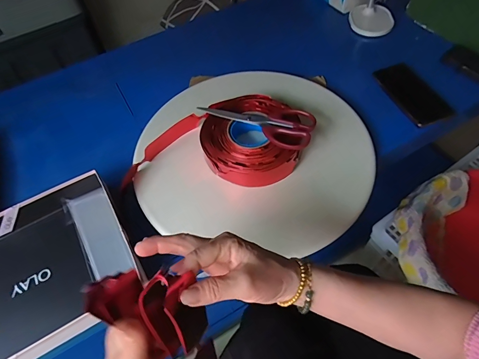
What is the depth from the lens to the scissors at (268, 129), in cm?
54.6
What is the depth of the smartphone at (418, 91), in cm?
62.7
